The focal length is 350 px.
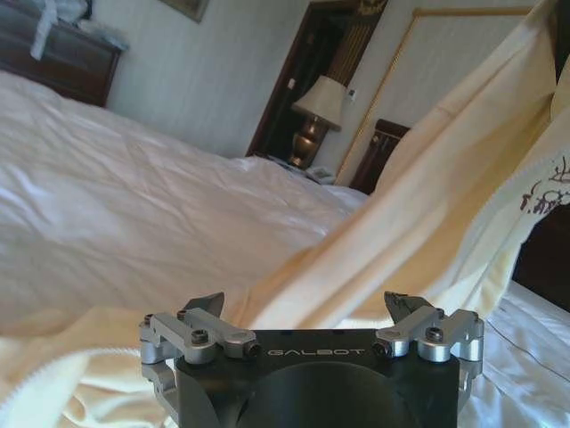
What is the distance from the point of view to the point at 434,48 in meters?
2.36

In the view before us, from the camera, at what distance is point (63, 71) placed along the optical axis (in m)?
2.56

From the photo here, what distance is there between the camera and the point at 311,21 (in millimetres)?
3665

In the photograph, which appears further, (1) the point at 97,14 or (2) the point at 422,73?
(1) the point at 97,14

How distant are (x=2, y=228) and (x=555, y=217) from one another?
1955 millimetres

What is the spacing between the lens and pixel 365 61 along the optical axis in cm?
285.9

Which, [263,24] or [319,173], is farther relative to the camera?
[263,24]

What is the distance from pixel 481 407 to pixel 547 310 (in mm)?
911

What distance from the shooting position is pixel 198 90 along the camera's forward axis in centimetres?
355.8

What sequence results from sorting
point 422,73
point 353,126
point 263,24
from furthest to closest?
point 263,24 → point 353,126 → point 422,73

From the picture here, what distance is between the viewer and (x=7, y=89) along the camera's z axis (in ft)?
3.70

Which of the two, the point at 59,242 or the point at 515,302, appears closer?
the point at 59,242

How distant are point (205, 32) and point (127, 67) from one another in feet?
2.64

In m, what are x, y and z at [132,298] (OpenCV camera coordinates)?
(-0.204, 0.106, 0.461)

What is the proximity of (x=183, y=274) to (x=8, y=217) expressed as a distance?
0.27m

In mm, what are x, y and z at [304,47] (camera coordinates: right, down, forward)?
(185, -1827, 3752)

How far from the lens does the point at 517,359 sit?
30.73 inches

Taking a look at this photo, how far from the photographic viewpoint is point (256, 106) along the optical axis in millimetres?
3938

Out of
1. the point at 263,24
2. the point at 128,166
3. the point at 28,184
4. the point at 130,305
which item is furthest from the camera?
the point at 263,24

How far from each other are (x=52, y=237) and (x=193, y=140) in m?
3.42

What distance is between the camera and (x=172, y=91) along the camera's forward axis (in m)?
3.44

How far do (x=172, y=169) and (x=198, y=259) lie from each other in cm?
57.8

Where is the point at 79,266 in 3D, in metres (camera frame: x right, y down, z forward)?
(-0.281, 0.065, 0.472)
